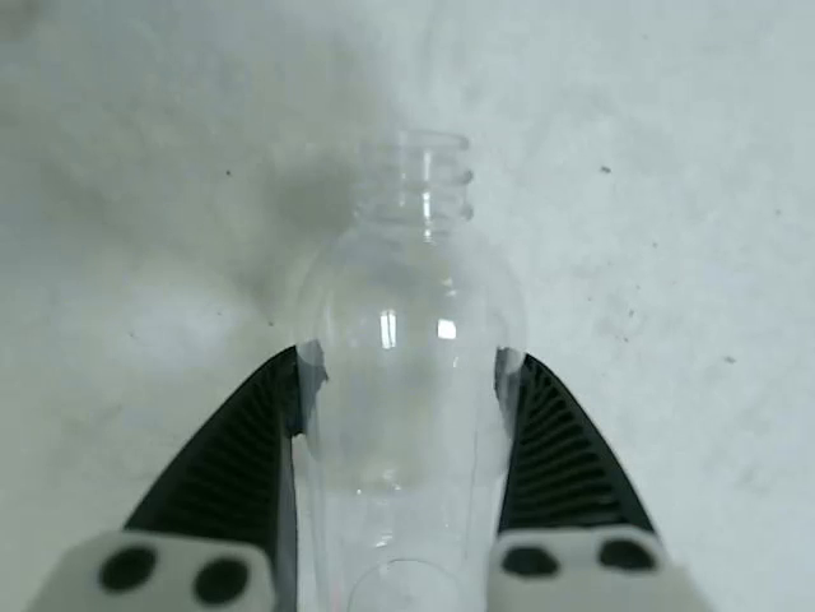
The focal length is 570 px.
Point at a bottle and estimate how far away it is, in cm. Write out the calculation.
Position in the image: (411, 347)
Endpoints: (299, 371), (516, 371)
Apparent size = 516 - 299 = 217 px
Physical size: about 5.0 cm
Depth = focal length * physical size / apparent size = 570 * 5.0 / 217 = 13.1 cm
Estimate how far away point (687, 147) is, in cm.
13.4
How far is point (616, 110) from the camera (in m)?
0.130
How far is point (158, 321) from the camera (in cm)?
13.9
